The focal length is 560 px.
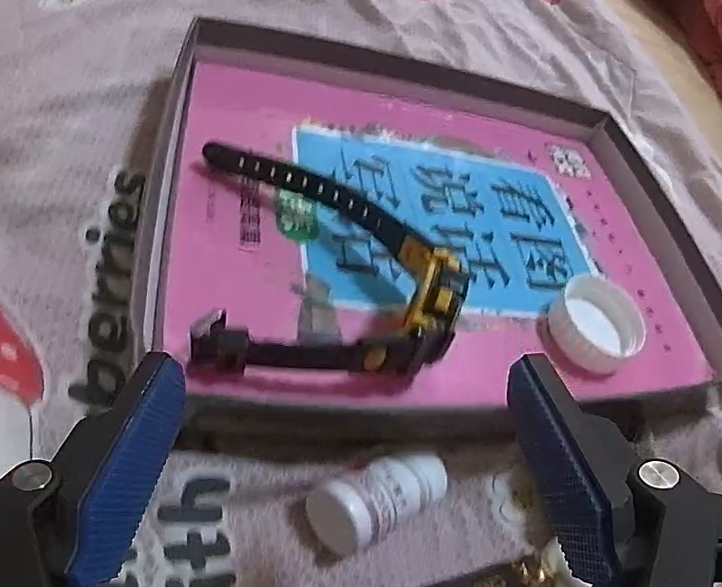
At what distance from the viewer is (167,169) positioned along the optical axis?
233mm

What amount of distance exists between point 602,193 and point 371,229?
0.201 meters

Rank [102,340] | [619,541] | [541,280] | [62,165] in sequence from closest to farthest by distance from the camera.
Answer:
1. [619,541]
2. [102,340]
3. [62,165]
4. [541,280]

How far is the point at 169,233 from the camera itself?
22.6 centimetres

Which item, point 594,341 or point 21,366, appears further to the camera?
point 594,341

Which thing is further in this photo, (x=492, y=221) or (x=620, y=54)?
(x=620, y=54)

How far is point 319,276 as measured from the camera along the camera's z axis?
0.240 meters

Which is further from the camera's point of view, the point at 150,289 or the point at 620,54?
the point at 620,54

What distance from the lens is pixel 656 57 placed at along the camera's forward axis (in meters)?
0.653

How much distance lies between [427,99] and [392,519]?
0.266 metres

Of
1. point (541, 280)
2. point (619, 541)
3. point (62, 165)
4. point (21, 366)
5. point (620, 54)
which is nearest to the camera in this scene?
point (619, 541)

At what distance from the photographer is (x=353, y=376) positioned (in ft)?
0.713

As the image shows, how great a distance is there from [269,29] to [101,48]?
99mm

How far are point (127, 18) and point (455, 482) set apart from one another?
0.315 metres

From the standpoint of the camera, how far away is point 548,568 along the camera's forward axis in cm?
19.7

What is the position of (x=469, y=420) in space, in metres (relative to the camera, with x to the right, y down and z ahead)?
(0.038, 0.046, 0.196)

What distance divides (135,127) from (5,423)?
164mm

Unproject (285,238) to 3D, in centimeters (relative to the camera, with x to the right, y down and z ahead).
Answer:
(-3.3, -2.4, 24.6)

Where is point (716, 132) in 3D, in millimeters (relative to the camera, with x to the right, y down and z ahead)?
(452, -187, 590)

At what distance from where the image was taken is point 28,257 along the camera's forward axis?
0.644 feet

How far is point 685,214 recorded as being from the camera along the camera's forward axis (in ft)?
1.344

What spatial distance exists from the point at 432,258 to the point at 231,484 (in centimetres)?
11.3

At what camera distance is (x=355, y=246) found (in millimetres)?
257
